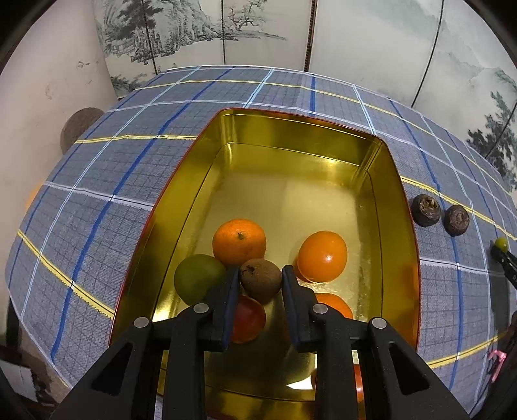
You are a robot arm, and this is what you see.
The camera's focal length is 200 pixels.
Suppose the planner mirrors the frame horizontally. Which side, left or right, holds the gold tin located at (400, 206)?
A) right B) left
B
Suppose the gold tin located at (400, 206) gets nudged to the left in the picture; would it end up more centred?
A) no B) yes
B
